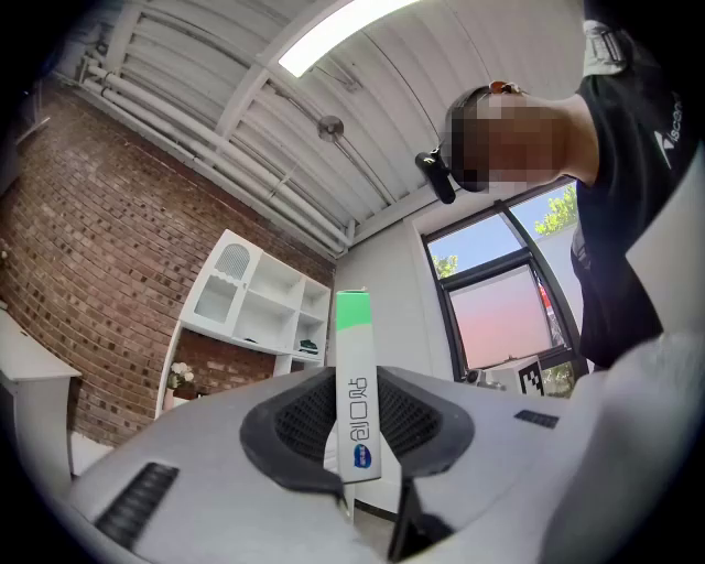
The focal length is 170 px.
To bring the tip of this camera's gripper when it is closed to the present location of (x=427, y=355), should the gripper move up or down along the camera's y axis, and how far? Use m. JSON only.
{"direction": "down", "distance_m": 0.470}

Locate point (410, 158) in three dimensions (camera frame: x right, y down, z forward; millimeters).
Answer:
(601, -1321, 1490)

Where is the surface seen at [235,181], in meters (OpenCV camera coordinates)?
(-1.197, -1.009, 1.313)

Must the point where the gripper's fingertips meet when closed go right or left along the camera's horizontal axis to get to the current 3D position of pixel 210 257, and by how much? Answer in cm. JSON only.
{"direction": "left", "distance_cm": 91.5}

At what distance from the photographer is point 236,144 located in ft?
4.09

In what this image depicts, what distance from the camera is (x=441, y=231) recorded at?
5.791 feet

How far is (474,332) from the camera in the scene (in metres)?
1.19

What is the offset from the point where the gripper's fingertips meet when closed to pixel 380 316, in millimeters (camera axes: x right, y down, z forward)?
(231, 268, 1361)

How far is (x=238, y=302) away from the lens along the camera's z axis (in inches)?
36.04

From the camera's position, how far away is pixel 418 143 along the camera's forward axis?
132.0 cm

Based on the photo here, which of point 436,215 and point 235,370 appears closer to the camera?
point 235,370

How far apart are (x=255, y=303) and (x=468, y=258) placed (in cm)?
196.6

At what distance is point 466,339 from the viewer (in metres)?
1.20

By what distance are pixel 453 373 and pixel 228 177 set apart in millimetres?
2649

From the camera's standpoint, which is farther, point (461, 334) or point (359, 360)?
point (461, 334)

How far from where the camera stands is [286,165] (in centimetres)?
156.7

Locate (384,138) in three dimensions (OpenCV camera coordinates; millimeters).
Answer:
(305, -1419, 1332)

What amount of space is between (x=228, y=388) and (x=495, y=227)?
108.31 inches

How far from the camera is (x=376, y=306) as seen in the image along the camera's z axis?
1561 mm

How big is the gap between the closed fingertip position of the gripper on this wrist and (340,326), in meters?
0.03

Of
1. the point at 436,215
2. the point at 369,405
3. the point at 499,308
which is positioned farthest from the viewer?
the point at 436,215

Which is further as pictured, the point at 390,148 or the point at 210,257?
the point at 390,148

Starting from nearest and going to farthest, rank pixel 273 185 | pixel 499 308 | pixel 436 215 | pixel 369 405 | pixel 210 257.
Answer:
pixel 369 405
pixel 210 257
pixel 499 308
pixel 273 185
pixel 436 215

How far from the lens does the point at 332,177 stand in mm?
1722

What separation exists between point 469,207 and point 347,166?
141.5cm

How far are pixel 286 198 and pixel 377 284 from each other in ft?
4.31

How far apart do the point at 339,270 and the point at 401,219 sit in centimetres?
104.4
